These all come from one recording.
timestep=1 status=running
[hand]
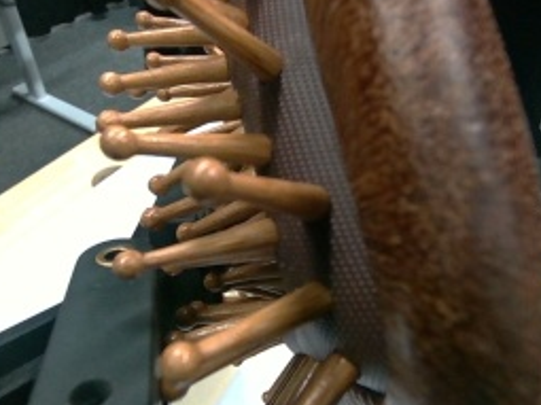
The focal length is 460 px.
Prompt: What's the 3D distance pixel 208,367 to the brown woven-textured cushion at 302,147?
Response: The direct distance between pixel 208,367 and the brown woven-textured cushion at 302,147 works out to 3.4 centimetres.

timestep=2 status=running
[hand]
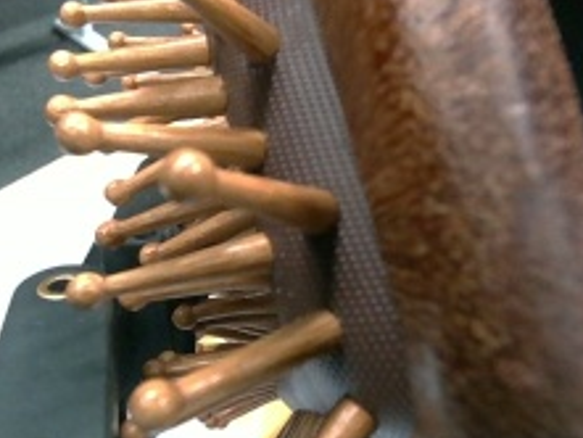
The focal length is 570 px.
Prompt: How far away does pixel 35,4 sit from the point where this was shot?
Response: Pixel 35,4 is at a depth of 192.1 centimetres.

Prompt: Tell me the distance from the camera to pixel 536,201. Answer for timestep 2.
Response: The camera sees pixel 536,201 at a depth of 4.6 centimetres.

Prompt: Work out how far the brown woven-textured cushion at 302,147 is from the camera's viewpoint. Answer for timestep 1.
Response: From the lens, the brown woven-textured cushion at 302,147 is about 6.9 centimetres away.

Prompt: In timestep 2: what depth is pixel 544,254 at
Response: As far as I can tell, pixel 544,254 is 4.6 centimetres from the camera.

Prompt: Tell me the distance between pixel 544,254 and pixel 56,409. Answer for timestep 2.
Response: The actual distance between pixel 544,254 and pixel 56,409 is close to 5.0 centimetres.

